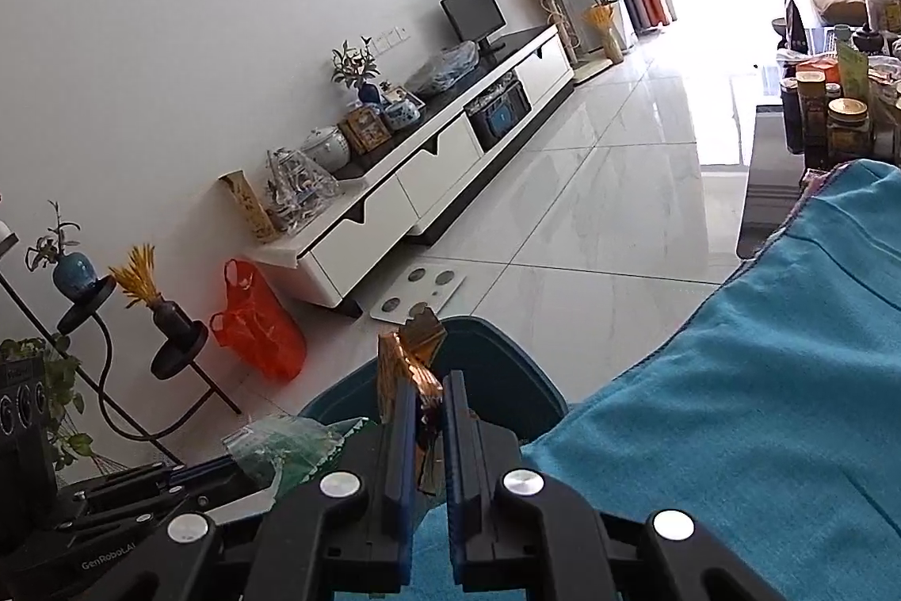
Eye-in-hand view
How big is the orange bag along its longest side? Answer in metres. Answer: around 0.4 m
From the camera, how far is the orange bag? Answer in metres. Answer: around 1.6 m
